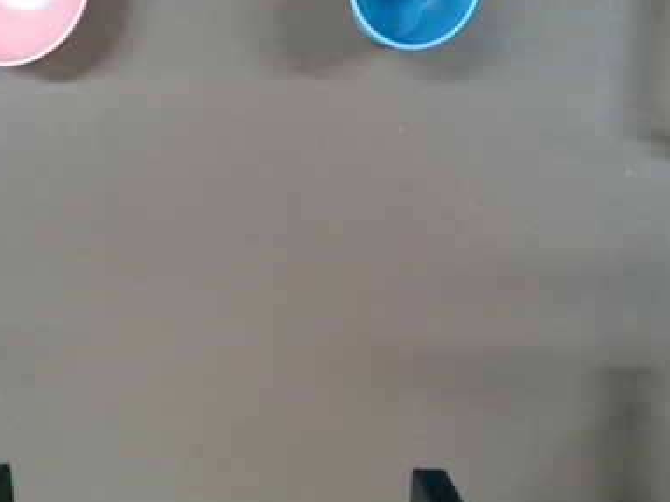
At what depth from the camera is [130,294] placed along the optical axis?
56.0cm

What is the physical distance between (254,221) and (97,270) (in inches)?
5.49

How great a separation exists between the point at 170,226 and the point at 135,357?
120mm

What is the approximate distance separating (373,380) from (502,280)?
0.14 m

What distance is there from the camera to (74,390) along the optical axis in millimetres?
574

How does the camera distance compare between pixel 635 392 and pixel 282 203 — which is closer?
pixel 282 203

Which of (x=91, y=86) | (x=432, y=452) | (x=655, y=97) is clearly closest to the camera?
(x=91, y=86)

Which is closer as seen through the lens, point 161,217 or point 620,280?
point 161,217

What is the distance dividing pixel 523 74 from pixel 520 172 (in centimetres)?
7.8

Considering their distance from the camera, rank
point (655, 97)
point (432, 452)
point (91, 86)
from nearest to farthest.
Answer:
1. point (91, 86)
2. point (655, 97)
3. point (432, 452)

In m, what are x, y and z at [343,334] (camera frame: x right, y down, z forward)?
(0.006, 0.071, 0.583)

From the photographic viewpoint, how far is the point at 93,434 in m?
0.58

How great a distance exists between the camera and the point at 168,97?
0.53 m

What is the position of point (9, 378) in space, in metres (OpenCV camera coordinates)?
(-0.285, 0.112, 0.567)

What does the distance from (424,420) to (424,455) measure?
3.3 cm

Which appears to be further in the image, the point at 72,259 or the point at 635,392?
the point at 635,392

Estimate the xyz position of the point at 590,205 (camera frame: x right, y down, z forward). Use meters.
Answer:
(0.208, -0.038, 0.578)

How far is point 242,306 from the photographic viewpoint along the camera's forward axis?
1.871 feet

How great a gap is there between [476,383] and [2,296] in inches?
16.31

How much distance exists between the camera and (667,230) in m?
0.59

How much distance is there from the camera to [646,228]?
586 mm

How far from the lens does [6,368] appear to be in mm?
565

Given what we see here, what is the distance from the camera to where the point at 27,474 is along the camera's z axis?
587 millimetres
